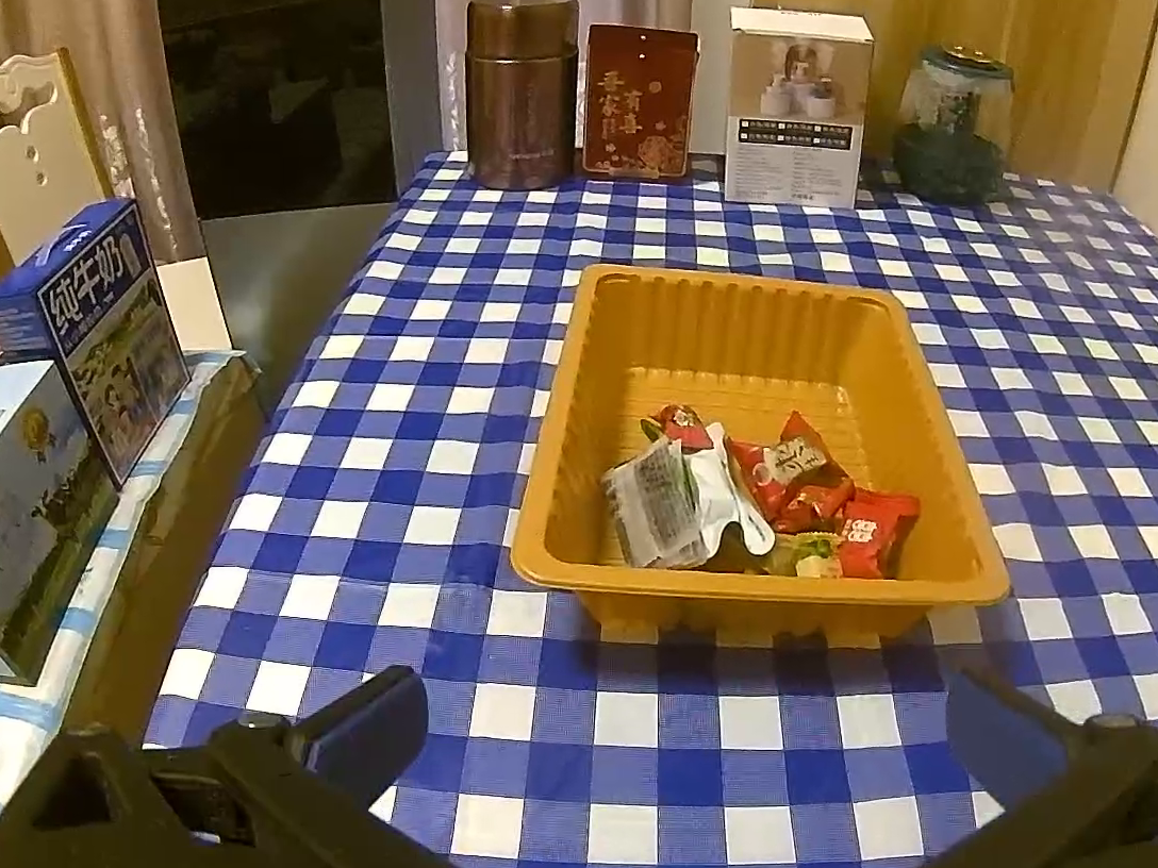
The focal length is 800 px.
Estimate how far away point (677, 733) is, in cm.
33.6
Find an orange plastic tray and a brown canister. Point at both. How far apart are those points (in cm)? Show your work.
Orange plastic tray: at (735, 347), depth ≈ 53.2 cm
Brown canister: at (523, 35), depth ≈ 65.9 cm
Offset in the image plane ≈ 38.2 cm
Depth offset = 65.9 - 53.2 = 12.7 cm
Straight-line distance = √(offset in the image plane² + depth offset²) = √(38.2² + 12.7²) = 40.3 cm
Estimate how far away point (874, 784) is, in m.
0.321
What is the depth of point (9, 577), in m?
0.554
